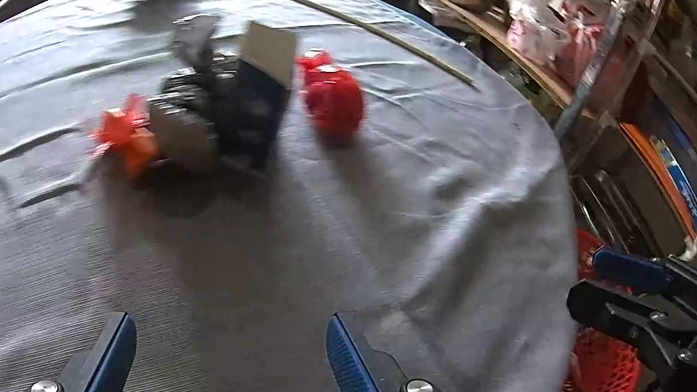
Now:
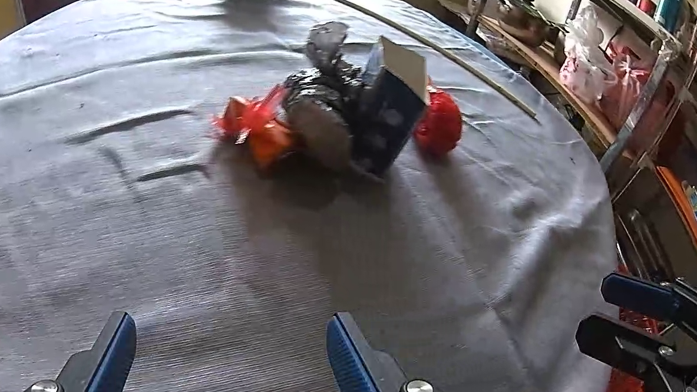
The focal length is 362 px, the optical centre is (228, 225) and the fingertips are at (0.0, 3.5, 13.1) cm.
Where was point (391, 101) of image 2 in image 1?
[254, 90]
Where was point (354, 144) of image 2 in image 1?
[220, 142]
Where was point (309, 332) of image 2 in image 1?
[169, 349]
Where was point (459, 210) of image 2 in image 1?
[364, 198]
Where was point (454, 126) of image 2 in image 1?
[354, 105]
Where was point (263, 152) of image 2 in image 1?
[132, 163]
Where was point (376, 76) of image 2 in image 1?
[237, 67]
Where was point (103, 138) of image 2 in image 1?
out of view
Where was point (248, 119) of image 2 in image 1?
[114, 131]
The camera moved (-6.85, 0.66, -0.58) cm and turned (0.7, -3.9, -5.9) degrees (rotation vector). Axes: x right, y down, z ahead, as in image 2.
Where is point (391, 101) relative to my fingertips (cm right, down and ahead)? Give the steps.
Match in image 1: (254, 90)
Lens distortion: too large to triangulate
Estimated depth ~ 20.6 cm
Right of the camera ~ 10.5 cm
Down from the camera ~ -8.0 cm
From the fingertips = (right, down, depth) - fingertips = (10.5, -8.0, 20.6) - (0.0, 3.5, 13.1) = (10.5, -11.5, 7.5) cm
If I closed now, would that point be between the fingertips? no
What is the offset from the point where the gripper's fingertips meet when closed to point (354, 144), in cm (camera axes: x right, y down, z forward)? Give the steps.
Match in image 1: (220, 142)
Lens distortion: too large to triangulate
Estimated depth ~ 24.7 cm
Right of the camera ~ 9.2 cm
Down from the camera ~ -5.9 cm
From the fingertips = (right, down, depth) - fingertips = (9.2, -5.9, 24.7) - (0.0, 3.5, 13.1) = (9.2, -9.4, 11.6) cm
If I closed now, would that point be between the fingertips? no
